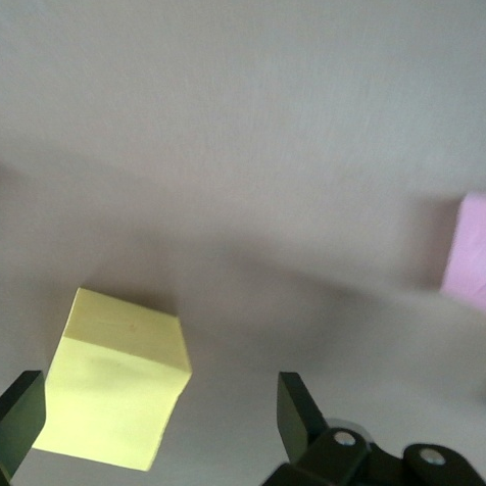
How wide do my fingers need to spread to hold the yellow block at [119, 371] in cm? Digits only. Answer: 5.8
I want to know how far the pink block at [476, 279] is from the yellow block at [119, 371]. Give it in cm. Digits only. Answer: 21.5
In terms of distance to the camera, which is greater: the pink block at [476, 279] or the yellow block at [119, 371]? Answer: pink block
